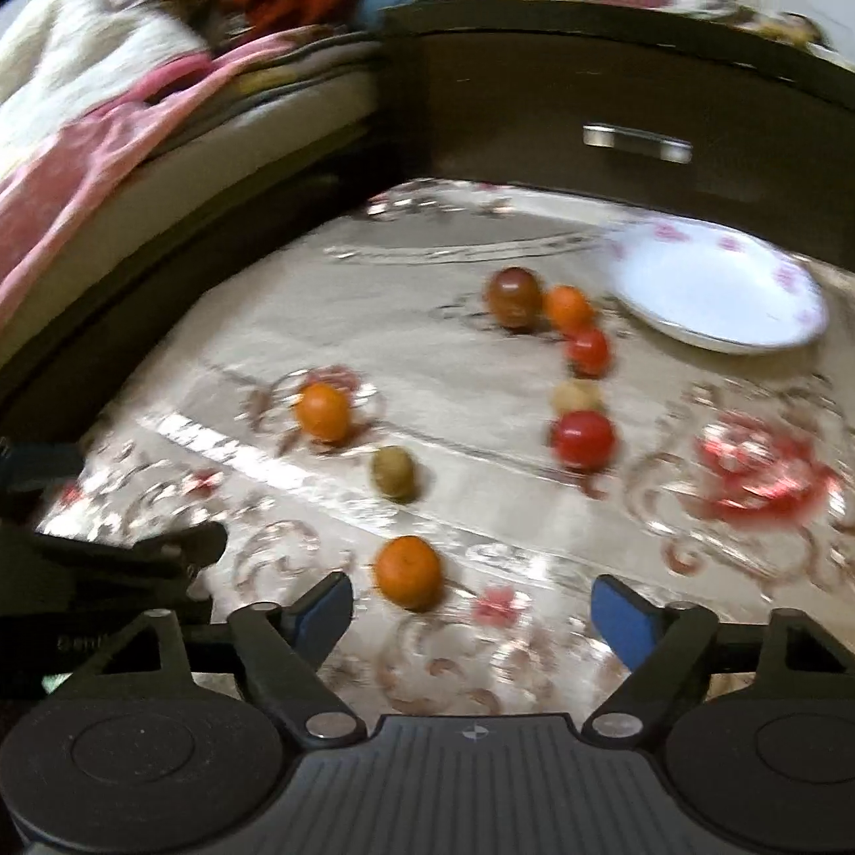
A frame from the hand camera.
With the gripper camera view in mind, would the dark tomato at (583, 437) be narrower than 6 centimetres?
Options: Yes | No
Yes
The plate at (711, 286) stays where it is. Does the dark tomato at (583, 437) need to move up or down in the image to get there?
Options: up | down
up
